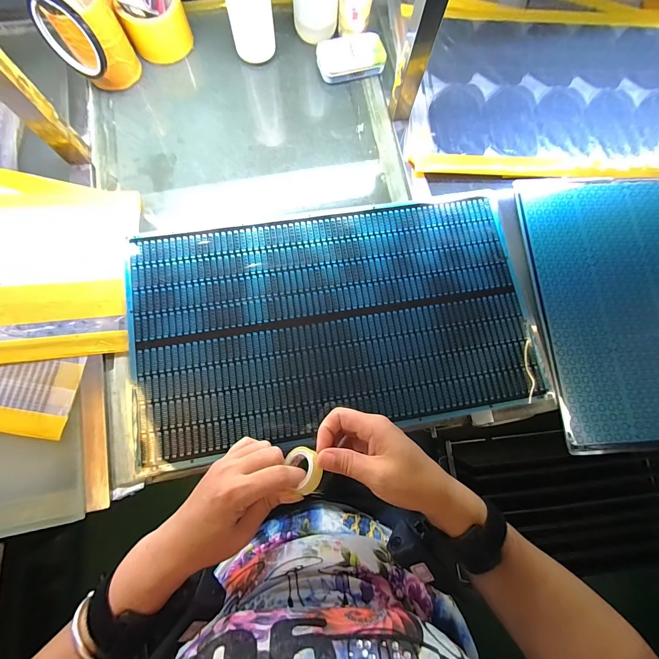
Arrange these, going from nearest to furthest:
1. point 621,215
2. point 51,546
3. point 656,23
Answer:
point 621,215 < point 656,23 < point 51,546

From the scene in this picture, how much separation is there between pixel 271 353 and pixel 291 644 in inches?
11.32

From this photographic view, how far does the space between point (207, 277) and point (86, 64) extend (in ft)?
1.188

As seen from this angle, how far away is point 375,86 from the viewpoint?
51.4 cm

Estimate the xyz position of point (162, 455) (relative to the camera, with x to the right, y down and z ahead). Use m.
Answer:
(-0.211, 0.159, 0.389)

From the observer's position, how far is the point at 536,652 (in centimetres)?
25.6

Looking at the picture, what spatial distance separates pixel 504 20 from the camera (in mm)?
544

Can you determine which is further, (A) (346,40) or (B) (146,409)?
(A) (346,40)

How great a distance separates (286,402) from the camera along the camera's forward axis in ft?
1.345

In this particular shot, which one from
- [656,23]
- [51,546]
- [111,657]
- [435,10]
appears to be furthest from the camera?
[51,546]

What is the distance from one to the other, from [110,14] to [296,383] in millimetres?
573

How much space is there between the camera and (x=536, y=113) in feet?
1.667

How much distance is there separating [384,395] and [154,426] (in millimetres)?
303

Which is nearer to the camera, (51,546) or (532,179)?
(532,179)

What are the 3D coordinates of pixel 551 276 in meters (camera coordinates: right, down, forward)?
(0.334, -0.080, 0.462)

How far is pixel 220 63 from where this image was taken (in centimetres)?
51.1

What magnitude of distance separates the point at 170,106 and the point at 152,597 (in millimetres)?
636

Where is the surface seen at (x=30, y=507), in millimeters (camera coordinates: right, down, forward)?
(-362, 215, 371)

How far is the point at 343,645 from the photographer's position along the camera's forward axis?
0.626 ft

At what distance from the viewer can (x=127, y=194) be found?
454 millimetres

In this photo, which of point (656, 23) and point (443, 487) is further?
point (656, 23)

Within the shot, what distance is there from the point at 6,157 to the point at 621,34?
3.335ft

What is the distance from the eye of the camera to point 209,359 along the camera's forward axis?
0.414m
